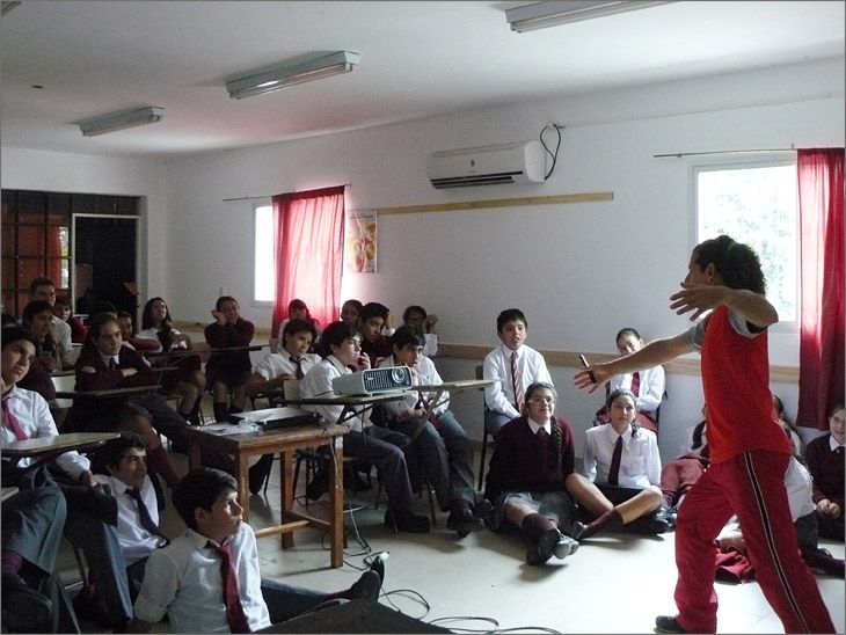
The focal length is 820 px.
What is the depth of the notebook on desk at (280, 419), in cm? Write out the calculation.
Opposite edges: (229, 422), (316, 413)
True size ≈ 36.0 cm
Apparent size = √((316 - 229)² + (422 - 413)²) = 87 px
Distance = focal length · true size / apparent size = 820 · 36.0 / 87 = 339.3 cm
